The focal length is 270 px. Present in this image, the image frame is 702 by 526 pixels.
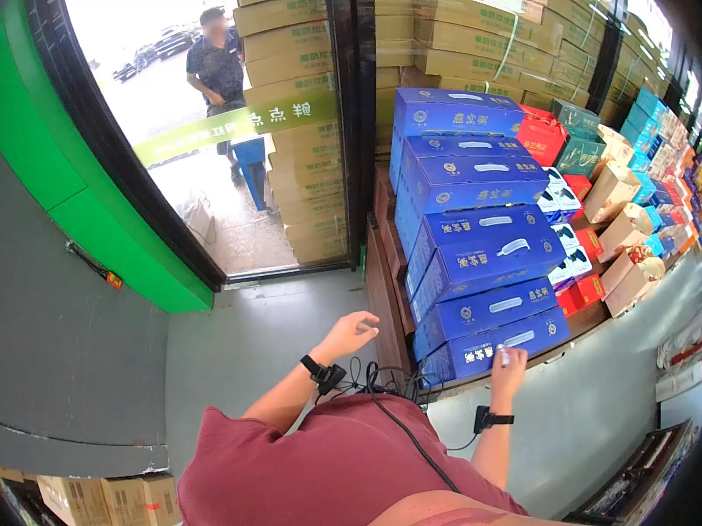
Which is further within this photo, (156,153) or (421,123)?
(156,153)

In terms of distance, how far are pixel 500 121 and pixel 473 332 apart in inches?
23.26

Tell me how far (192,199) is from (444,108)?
66.49 inches

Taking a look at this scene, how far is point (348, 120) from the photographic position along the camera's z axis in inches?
30.67

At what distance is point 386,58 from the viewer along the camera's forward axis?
0.789m

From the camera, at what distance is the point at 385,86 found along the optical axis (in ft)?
2.921

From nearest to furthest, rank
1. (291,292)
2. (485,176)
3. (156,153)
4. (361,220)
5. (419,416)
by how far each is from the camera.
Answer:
(419,416) < (485,176) < (156,153) < (361,220) < (291,292)

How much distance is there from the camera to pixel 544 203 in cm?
69.6

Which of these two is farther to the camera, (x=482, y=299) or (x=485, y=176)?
(x=482, y=299)

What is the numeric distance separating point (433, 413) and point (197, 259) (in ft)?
5.206

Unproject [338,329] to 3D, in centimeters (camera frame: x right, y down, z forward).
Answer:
(-2.4, 13.7, 54.5)

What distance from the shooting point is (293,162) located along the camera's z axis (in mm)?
1792

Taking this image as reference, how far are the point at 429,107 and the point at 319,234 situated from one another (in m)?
1.037

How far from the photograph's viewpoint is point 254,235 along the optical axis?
1.873 meters

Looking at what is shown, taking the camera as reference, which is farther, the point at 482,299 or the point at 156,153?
the point at 156,153

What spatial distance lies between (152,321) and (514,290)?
177.3 centimetres

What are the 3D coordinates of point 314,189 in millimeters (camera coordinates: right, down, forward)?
(-173, -349, 1238)

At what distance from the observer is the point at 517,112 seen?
584mm

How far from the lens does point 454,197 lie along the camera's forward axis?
59.0 centimetres

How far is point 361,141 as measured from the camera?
872 mm

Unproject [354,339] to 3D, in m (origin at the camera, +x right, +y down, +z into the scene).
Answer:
(0.008, 0.157, 0.537)

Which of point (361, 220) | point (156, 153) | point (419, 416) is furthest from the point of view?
point (361, 220)

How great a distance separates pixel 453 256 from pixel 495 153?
33.3 centimetres
